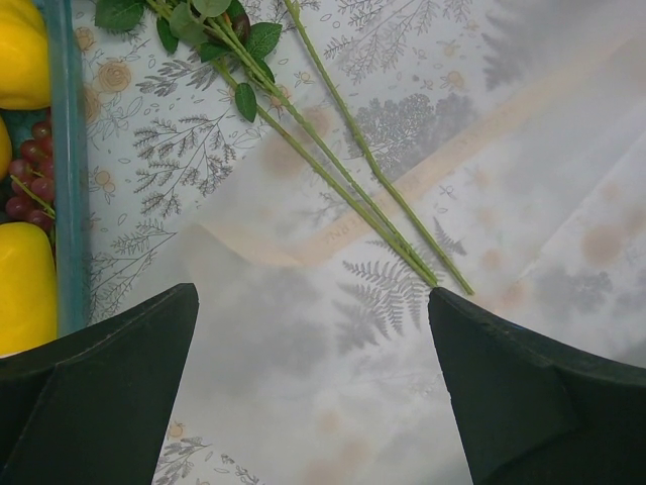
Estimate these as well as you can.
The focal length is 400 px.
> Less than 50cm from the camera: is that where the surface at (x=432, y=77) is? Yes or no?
Yes.
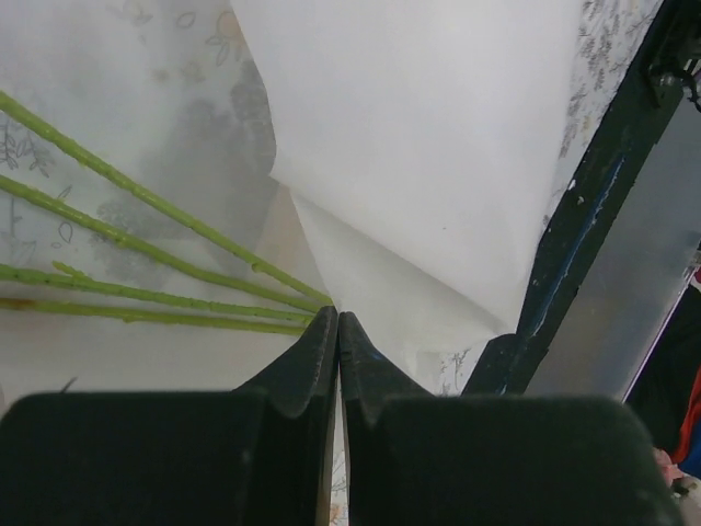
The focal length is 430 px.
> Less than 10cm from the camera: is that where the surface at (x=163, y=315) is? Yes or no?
No.
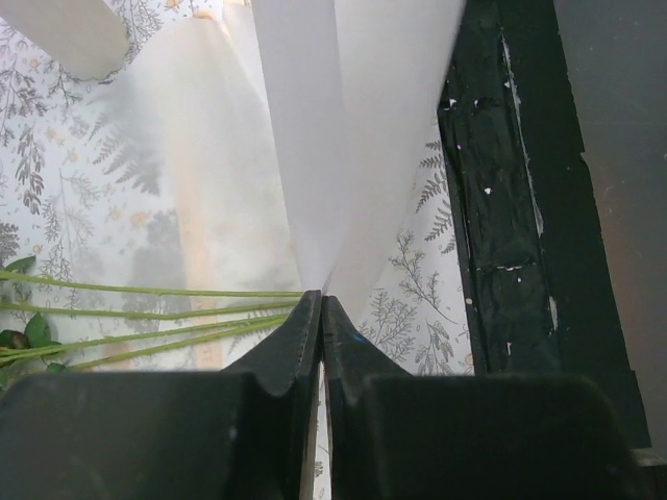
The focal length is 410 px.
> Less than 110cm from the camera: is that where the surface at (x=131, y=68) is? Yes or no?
Yes.
